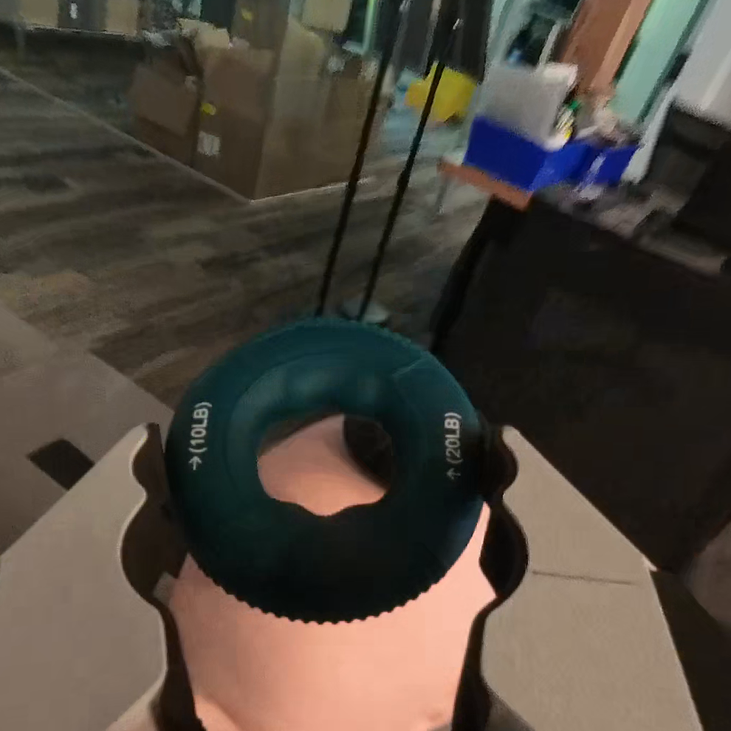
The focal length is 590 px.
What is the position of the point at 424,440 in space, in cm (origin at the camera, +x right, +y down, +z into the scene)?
(1.3, 1.9, 13.5)

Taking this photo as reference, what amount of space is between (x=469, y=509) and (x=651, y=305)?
0.812 m

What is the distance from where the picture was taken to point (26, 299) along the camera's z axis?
2078mm

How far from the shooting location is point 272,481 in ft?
0.624

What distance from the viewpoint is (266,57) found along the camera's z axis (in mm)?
3277

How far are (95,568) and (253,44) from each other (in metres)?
3.973

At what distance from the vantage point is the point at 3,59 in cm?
430.6

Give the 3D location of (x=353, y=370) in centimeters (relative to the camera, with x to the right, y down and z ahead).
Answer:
(-0.3, 0.3, 14.4)

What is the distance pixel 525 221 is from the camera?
90.7 centimetres

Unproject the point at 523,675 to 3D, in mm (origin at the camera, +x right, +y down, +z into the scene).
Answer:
(19, 39, 68)

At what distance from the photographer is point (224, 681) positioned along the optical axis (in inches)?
9.24

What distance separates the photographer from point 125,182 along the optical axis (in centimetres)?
316.1

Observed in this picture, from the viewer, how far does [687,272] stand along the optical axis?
83.1 cm

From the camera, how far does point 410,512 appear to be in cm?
12.7
